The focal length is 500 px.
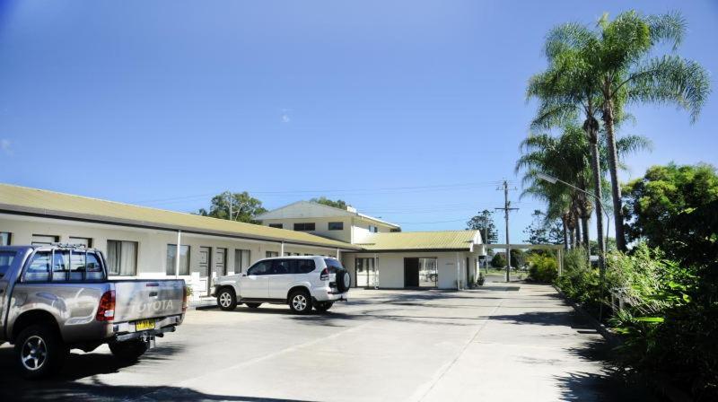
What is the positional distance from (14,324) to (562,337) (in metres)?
11.1

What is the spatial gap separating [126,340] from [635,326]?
7.94 metres

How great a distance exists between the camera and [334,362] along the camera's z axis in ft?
28.3

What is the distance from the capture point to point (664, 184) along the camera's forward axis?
31609 mm

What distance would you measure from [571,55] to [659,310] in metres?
14.0

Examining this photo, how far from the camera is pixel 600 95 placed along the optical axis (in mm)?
20469

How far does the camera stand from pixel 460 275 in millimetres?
34594

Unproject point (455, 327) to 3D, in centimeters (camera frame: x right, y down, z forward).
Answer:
(267, 351, 1370)

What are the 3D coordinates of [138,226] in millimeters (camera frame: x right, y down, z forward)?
(-7088, 823, 15930)

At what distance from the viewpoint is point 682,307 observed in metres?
6.41

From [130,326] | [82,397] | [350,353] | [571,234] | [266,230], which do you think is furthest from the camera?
[571,234]

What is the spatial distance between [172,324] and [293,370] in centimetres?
216

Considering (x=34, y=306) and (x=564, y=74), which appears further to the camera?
(x=564, y=74)

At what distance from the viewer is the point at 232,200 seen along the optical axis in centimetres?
6794

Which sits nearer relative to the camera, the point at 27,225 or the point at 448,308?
the point at 27,225

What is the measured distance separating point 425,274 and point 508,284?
10.8 meters

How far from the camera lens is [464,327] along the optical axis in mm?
13953

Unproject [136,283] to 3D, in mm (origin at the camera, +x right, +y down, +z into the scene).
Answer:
(-3324, 1229, 7410)

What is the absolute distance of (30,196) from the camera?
15.2m

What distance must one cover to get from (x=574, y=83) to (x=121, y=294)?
1764 cm

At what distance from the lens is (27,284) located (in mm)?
7066

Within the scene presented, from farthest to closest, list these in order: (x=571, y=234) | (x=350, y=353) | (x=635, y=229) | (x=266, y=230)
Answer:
(x=571, y=234) > (x=635, y=229) > (x=266, y=230) > (x=350, y=353)

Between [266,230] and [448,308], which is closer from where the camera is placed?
[448,308]
